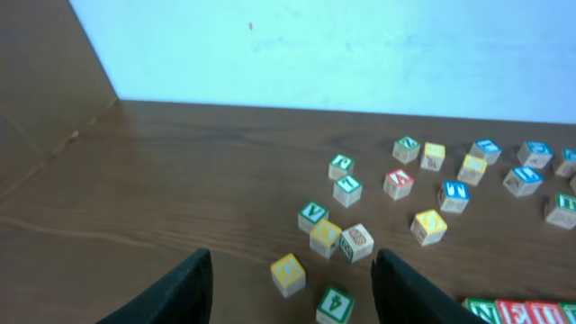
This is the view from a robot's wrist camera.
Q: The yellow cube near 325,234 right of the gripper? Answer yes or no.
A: yes
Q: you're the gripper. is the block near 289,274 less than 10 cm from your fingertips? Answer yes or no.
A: no
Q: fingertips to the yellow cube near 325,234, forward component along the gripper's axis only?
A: 8.5 in more.
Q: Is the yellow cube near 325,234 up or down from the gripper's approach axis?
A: Move the gripper down.
